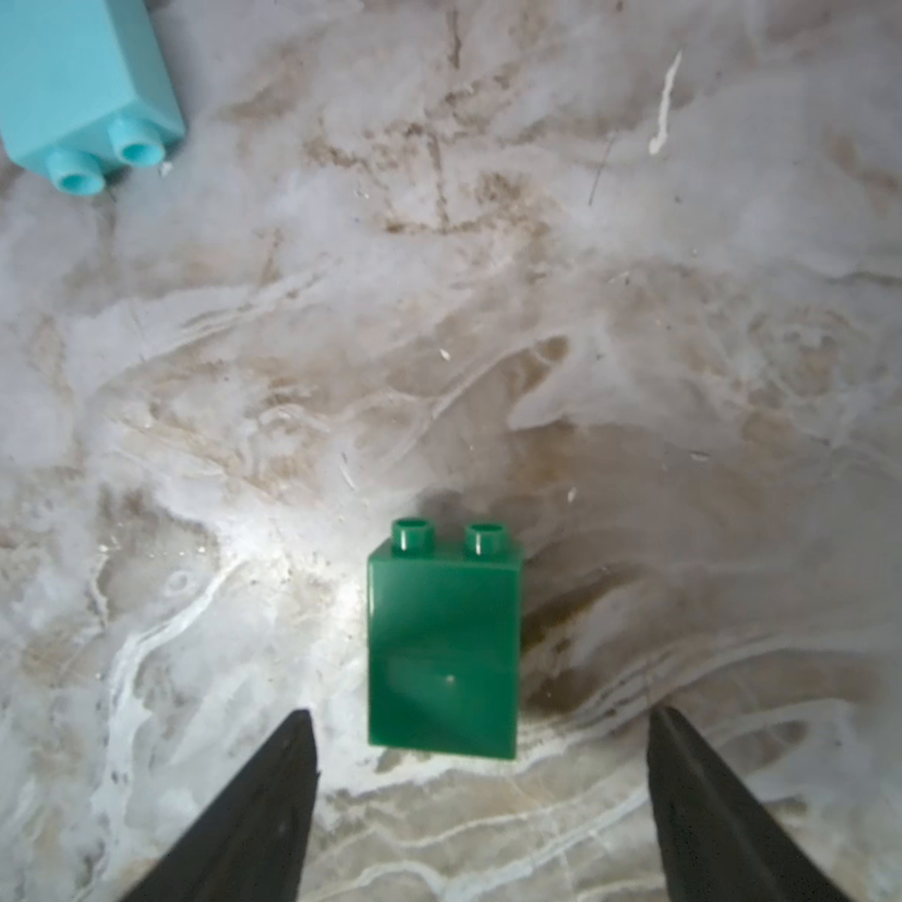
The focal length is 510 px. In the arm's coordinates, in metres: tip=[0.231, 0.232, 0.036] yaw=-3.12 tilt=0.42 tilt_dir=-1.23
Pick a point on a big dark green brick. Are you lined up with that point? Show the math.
Big dark green brick: at (443, 593)
Going straight down, the gripper lands at: (492, 718)
Gap right in the image ≈ -0.010 m
Gap up in the image ≈ 0.024 m
Image right, in the arm's axes = (cos(yaw), sin(yaw)) = (cos(-3.12), sin(-3.12)) = (-1.000, -0.022)
Image up, in the arm's axes = (-sin(yaw), cos(yaw)) = (0.022, -1.000)
Move = gap right × image right + gap up × image up = -0.010 × (-1.000, -0.022) + 0.024 × (0.022, -1.000) = (0.011, -0.024) m
Target = tip + move = (0.231, 0.232) + (0.011, -0.024) = (0.242, 0.208) m
Length of the move = √(0.011² + (-0.024)²) = 0.026 m
Lined up (within 0.02 m)? 0.026 ≥ 0.02, so no
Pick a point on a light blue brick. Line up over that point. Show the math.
Light blue brick: at (67, 58)
Going straight down, the gripper lands at: (492, 718)
Gap right in the image ≈ -0.086 m
Gap up in the image ≈ 0.122 m
Image right, in the arm's axes = (cos(yaw), sin(yaw)) = (cos(-3.12), sin(-3.12)) = (-1.000, -0.022)
Image up, in the arm's axes = (-sin(yaw), cos(yaw)) = (0.022, -1.000)
Move = gap right × image right + gap up × image up = -0.086 × (-1.000, -0.022) + 0.122 × (0.022, -1.000) = (0.089, -0.120) m
Target = tip + move = (0.231, 0.232) + (0.089, -0.120) = (0.320, 0.112) m
Length of the move = √(0.089² + (-0.120)²) = 0.149 m
Lined up to begin with (within 0.02 m)? 0.149 ≥ 0.02, so no
